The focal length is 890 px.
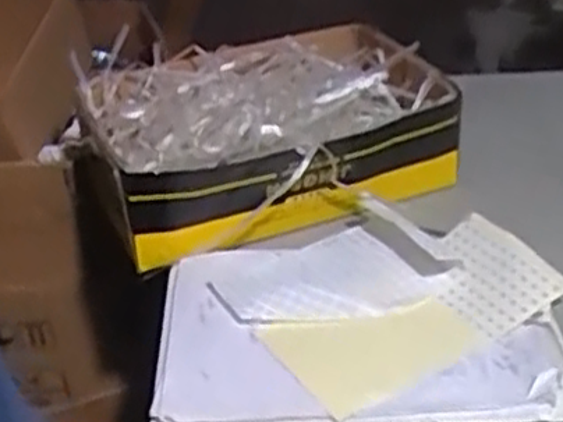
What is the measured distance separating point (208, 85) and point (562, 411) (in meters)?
0.530

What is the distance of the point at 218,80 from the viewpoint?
3.221 ft

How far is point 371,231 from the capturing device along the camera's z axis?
830 millimetres

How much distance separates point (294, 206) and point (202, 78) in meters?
0.223

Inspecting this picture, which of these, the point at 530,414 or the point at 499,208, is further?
the point at 499,208

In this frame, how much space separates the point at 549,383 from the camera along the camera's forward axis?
2.104 feet

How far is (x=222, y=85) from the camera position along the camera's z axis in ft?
3.168

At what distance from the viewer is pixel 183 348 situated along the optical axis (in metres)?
0.719

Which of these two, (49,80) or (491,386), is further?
(49,80)

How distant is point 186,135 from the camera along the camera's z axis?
89.8 cm

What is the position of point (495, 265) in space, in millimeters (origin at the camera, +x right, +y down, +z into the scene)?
(182, 46, 753)

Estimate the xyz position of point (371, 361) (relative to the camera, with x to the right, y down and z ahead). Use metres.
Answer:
(0.071, 0.118, 0.698)

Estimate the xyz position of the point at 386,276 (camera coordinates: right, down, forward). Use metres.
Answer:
(0.093, 0.058, 0.783)

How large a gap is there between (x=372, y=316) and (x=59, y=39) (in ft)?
2.336

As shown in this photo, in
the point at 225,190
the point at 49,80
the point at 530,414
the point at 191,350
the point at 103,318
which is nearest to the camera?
the point at 530,414

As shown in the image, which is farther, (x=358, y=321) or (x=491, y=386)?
(x=358, y=321)

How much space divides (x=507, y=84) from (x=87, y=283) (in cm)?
55.7

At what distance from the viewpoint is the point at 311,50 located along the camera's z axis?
1.020 m

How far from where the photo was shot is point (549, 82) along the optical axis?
1.018 metres

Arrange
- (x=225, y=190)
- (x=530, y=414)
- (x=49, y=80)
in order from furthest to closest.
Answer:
(x=49, y=80)
(x=225, y=190)
(x=530, y=414)

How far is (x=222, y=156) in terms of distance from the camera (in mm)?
788

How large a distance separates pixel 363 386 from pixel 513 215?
486mm

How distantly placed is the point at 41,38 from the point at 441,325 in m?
0.787
